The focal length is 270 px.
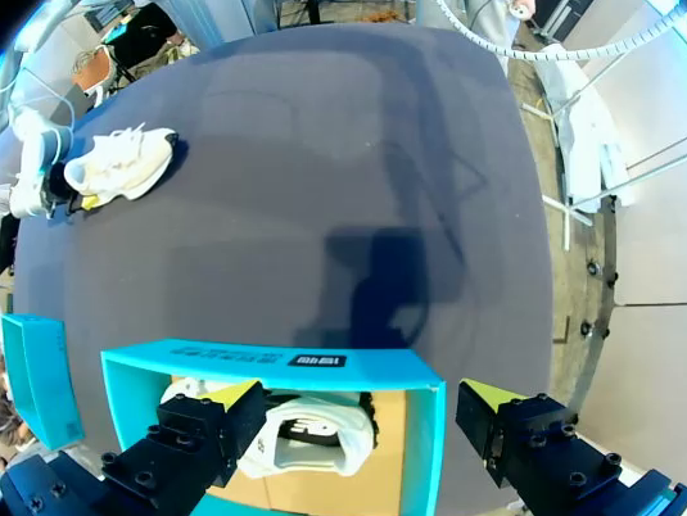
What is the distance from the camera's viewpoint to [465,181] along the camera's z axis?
0.36m

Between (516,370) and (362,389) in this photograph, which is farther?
(516,370)

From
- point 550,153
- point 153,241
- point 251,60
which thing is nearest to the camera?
point 153,241

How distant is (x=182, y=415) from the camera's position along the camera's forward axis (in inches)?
2.47

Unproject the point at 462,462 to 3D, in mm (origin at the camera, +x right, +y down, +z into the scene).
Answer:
(175, 304, 291)

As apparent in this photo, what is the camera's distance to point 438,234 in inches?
13.70

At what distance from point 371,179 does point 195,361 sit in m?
0.31

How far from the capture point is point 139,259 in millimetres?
373

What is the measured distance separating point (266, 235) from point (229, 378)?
20.8 centimetres

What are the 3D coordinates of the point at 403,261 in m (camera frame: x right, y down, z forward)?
(0.078, 0.004, 0.345)

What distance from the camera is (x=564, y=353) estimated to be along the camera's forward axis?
985 millimetres

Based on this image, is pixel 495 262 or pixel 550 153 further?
pixel 550 153

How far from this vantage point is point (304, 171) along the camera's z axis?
37.3 cm

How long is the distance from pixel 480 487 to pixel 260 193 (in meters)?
0.58

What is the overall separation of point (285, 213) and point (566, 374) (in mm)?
1524

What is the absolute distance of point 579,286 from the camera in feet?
3.40

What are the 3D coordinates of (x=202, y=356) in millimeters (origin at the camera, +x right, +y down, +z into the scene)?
(-157, 104, 256)

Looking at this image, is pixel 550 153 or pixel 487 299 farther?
pixel 550 153

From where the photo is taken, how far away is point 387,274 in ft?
1.13

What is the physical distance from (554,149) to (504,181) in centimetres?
138.4

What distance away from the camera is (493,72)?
1.296 ft

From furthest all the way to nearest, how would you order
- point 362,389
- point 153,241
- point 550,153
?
point 550,153 → point 153,241 → point 362,389

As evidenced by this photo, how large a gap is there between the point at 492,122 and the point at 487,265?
0.25 metres
